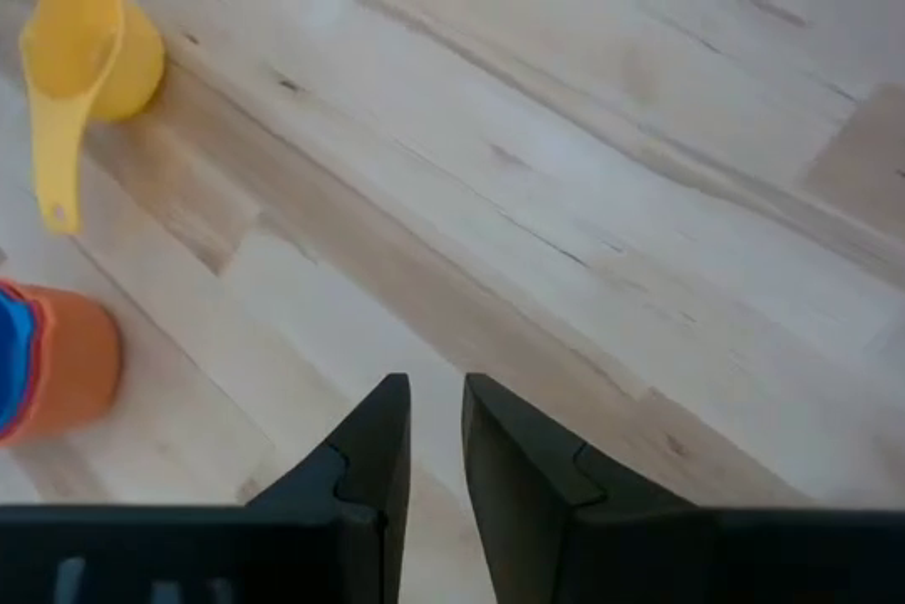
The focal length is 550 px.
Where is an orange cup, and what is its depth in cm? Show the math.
Position in the image: (79, 354)
Edges: (54, 289), (59, 433)
Span in pixels = √((59 − 54)² + (433 − 289)²) = 144 px
Physical span ≈ 7.4 cm
Distance from the camera = focal length × physical span / span in pixels = 550 × 7.4 / 144 = 28.3 cm
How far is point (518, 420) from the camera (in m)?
0.083
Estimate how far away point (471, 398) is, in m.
0.099
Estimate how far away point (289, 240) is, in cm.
27.4
